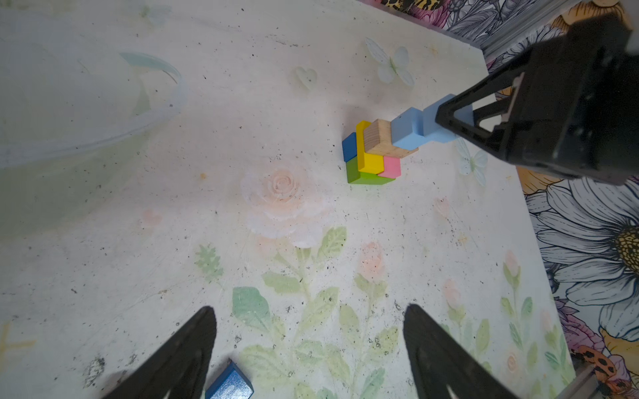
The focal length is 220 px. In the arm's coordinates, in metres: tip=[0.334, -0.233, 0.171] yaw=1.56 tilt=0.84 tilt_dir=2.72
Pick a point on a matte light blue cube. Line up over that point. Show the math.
Matte light blue cube: pixel (407, 125)
Spot straight below the gripper: (248, 287)
Gap right in the image ≈ 0.137 m
Gap up in the image ≈ 0.151 m
Image right, in the arm's axes = (cos(yaw), sin(yaw)) = (cos(1.56), sin(1.56)) = (0.011, 1.000)
Image up, in the arm's axes = (-sin(yaw), cos(yaw)) = (-1.000, 0.011)
Move = gap right × image right + gap up × image up = 0.137 × (0.011, 1.000) + 0.151 × (-1.000, 0.011) = (-0.149, 0.139) m
Target = tip + move = (0.334, -0.233) + (-0.149, 0.139) = (0.185, -0.094) m
Distance to move = √((-0.149)² + 0.139²) = 0.204 m
Already lined up (within 0.02 m)? 0.204 ≥ 0.02, so no
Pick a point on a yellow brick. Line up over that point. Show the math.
Yellow brick: pixel (369, 162)
Spot straight below the gripper: (248, 287)
Gap right in the image ≈ 0.130 m
Gap up in the image ≈ 0.132 m
Image right, in the arm's axes = (cos(yaw), sin(yaw)) = (cos(1.56), sin(1.56)) = (0.011, 1.000)
Image up, in the arm's axes = (-sin(yaw), cos(yaw)) = (-1.000, 0.011)
Move = gap right × image right + gap up × image up = 0.130 × (0.011, 1.000) + 0.132 × (-1.000, 0.011) = (-0.131, 0.131) m
Target = tip + move = (0.334, -0.233) + (-0.131, 0.131) = (0.203, -0.102) m
Distance to move = √((-0.131)² + 0.131²) = 0.185 m
Already lined up (within 0.02 m)? 0.185 ≥ 0.02, so no
